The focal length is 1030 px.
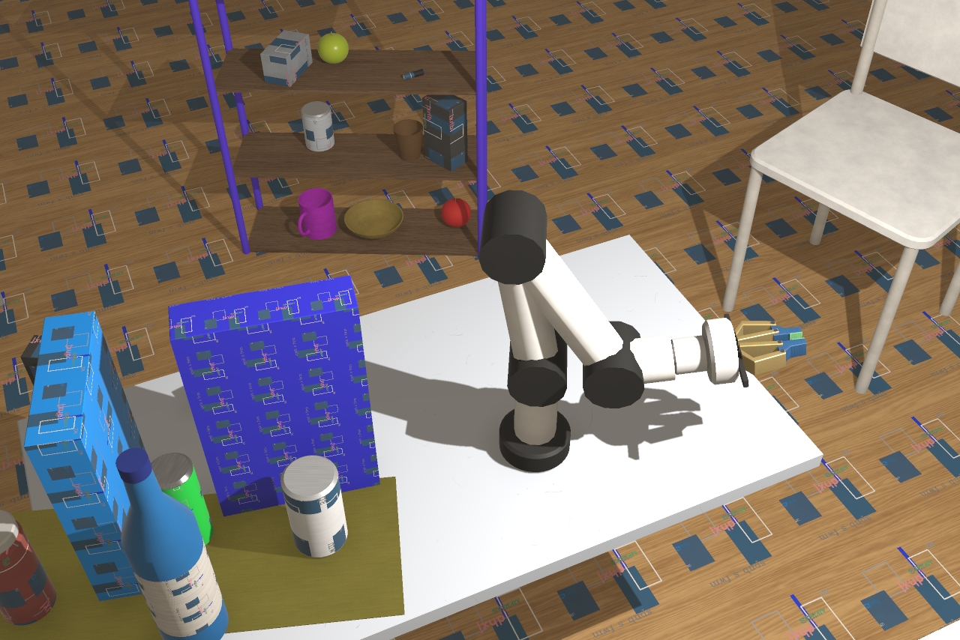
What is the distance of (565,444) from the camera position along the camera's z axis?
4.388ft

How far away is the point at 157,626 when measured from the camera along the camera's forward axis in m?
1.150

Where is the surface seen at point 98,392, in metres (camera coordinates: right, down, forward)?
(-0.414, 0.079, 1.123)

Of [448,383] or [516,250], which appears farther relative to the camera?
[448,383]

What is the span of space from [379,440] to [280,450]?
180mm

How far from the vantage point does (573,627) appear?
1.958 m

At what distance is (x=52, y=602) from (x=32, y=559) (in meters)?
0.080

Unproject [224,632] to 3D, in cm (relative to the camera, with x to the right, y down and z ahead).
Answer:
(-29.2, 35.8, 118.2)

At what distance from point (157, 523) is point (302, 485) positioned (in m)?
0.197

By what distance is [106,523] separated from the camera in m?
1.120

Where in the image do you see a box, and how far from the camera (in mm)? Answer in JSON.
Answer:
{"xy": [84, 446], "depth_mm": 1034}

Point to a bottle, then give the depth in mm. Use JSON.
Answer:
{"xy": [169, 557], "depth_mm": 1038}

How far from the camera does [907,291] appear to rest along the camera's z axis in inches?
103.68

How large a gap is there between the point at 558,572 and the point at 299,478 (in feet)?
3.223

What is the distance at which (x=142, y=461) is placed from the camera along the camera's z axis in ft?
3.220

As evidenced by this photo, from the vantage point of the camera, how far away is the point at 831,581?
202.6 cm

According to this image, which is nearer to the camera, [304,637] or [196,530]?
[196,530]

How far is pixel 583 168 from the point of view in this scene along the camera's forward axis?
3030mm

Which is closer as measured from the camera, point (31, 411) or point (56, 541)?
point (31, 411)
